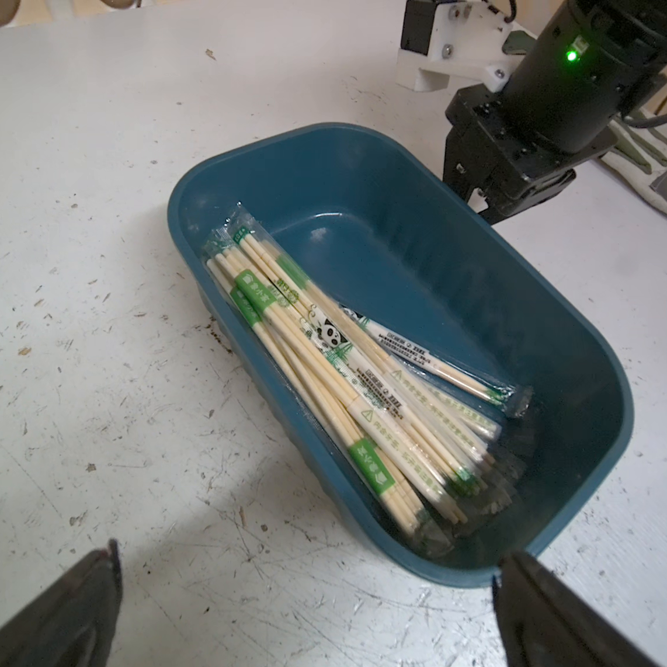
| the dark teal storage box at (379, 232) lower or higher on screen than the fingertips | higher |
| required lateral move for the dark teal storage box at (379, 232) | right |
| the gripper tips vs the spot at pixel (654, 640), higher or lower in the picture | higher |
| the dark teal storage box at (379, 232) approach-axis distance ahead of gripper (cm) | 25.6 |
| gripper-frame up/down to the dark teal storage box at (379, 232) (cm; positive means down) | -2.3 |
